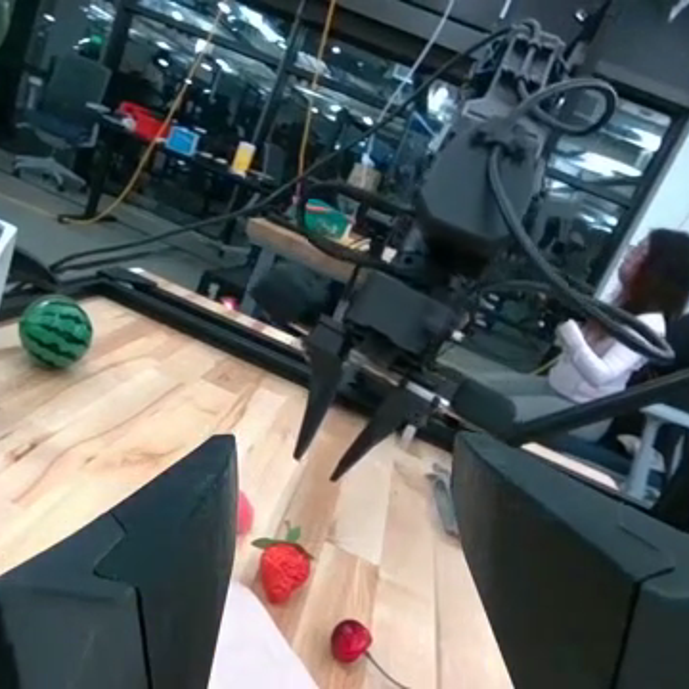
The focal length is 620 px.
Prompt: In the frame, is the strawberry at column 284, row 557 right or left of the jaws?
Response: Left.

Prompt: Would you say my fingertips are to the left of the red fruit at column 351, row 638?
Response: Yep.

